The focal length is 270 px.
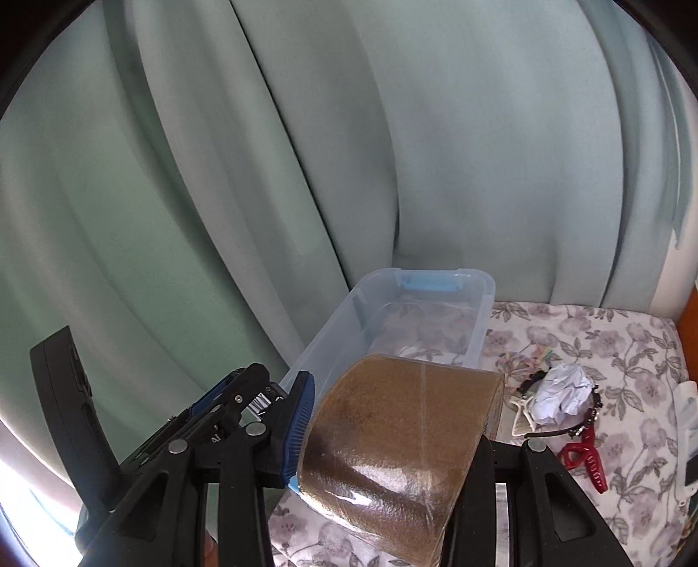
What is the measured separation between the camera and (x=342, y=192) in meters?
0.384

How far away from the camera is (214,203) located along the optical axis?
0.271 meters

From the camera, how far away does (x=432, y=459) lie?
6.1 centimetres

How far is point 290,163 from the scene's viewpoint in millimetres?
335

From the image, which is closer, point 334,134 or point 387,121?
point 387,121

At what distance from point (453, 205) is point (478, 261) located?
0.374 feet

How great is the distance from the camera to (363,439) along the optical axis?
72mm

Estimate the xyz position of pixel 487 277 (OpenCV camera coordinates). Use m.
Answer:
(0.171, -0.038, 0.311)

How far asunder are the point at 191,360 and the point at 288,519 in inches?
11.46

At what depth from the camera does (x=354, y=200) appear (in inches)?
15.51

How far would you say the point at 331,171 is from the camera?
363mm

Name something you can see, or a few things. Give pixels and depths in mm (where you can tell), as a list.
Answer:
- crumpled white paper (563, 392): 232 mm
- bin (484, 305): 280 mm
- floral cloth (620, 349)
- white comb (524, 418): 261 mm

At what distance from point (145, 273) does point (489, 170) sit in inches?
18.99

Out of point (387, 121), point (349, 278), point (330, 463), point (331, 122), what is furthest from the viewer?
point (349, 278)

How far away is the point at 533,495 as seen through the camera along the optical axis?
1.81 inches

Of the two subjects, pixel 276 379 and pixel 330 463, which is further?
pixel 276 379

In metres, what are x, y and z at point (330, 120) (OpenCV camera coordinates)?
(-0.034, -0.264, 0.312)

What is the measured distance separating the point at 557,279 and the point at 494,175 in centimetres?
21.0
